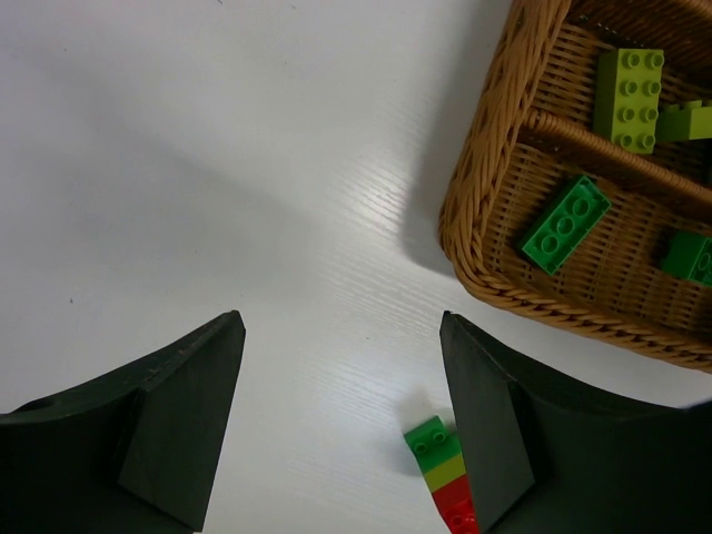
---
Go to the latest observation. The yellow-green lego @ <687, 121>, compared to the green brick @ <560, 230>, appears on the right side in the image.
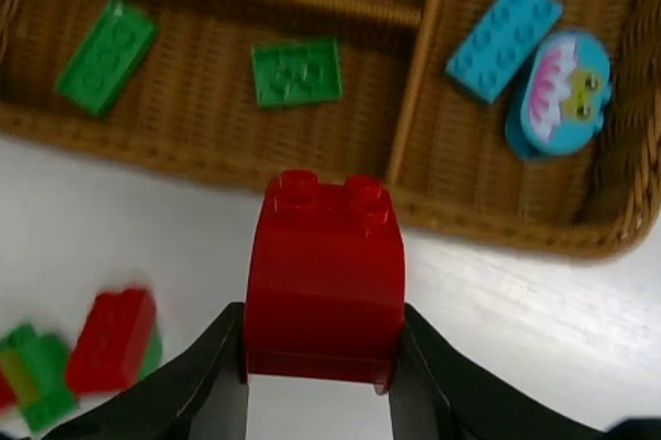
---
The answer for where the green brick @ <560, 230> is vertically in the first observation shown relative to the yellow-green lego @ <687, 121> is down.
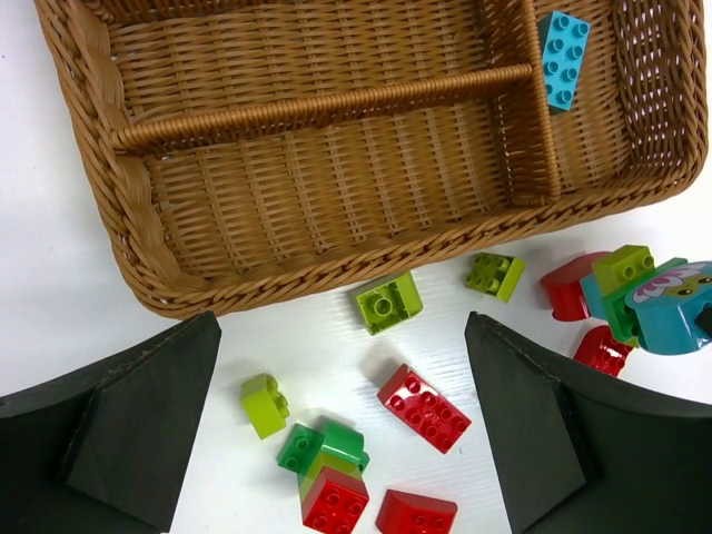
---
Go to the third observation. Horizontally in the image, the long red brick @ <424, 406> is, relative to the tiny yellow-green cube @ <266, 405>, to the right.
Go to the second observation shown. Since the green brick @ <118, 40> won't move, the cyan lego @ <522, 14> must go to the left in the image to meet it.
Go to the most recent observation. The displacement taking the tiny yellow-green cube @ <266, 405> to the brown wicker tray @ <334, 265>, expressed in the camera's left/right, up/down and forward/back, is 0.047 m right, 0.093 m up and 0.031 m back.
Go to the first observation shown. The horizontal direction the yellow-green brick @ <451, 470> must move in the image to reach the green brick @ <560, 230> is right.
